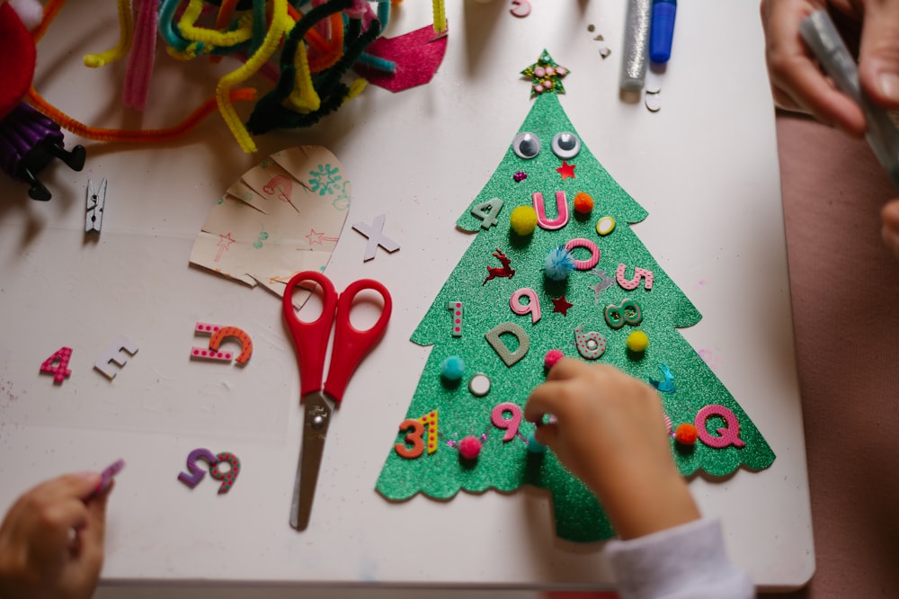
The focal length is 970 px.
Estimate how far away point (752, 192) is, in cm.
55.5
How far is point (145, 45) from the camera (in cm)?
55.5
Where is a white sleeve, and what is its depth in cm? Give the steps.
Position in the image: (677, 565)
Opposite edges: (609, 561), (747, 576)
Size in the image = √((747 - 609)² + (576 - 561)²) = 139 px
True size ≈ 6.2 cm
Depth = focal length × true size / size in the image = 970 × 6.2 / 139 = 43.3 cm
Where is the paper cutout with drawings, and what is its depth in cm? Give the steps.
Position in the image: (277, 219)
Opposite edges: (214, 270), (342, 165)
Size in the image = √((342 - 214)² + (270 - 165)²) = 166 px
True size ≈ 9.1 cm
Depth = focal length × true size / size in the image = 970 × 9.1 / 166 = 53.2 cm
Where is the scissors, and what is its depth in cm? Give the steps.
Position in the image: (315, 368)
Opposite edges: (298, 530), (350, 283)
Size in the image = √((350 - 298)² + (530 - 283)²) = 252 px
True size ≈ 13.1 cm
Depth = focal length × true size / size in the image = 970 × 13.1 / 252 = 50.4 cm
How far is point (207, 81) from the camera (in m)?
0.57
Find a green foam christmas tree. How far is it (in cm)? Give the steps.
Position in the image: (564, 325)
Opposite edges: (556, 533), (564, 69)
Size in the image = √((564 - 556)² + (533 - 69)²) = 464 px
True size ≈ 24.6 cm
Depth = focal length × true size / size in the image = 970 × 24.6 / 464 = 51.4 cm
